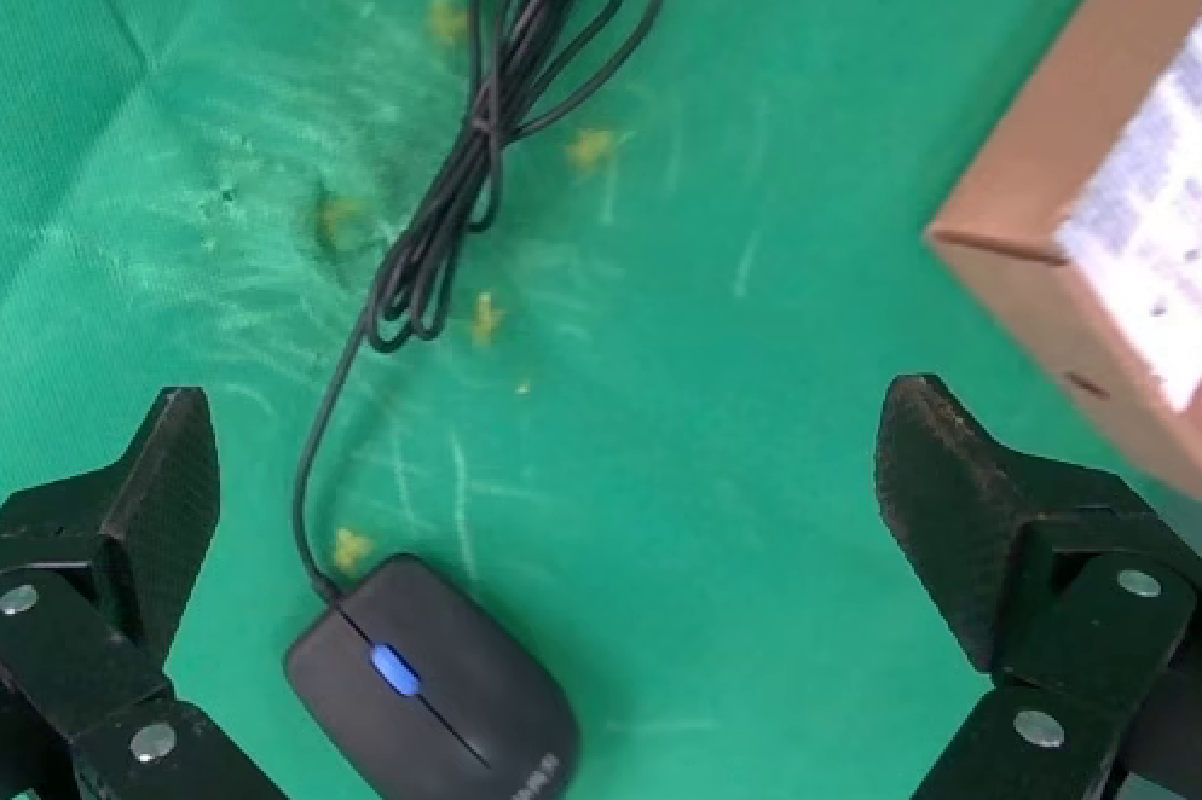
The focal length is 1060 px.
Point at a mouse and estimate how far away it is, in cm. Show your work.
Pixel: (424, 690)
Opposite edges: (368, 780), (512, 637)
Apparent size = √((512 − 368)² + (780 − 637)²) = 203 px
Physical size ≈ 5.9 cm
Depth = focal length × physical size ÷ apparent size = 1060 × 5.9 ÷ 203 = 30.8 cm
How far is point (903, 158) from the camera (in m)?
0.35
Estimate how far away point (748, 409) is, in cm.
34.9
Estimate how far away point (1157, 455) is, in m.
0.41
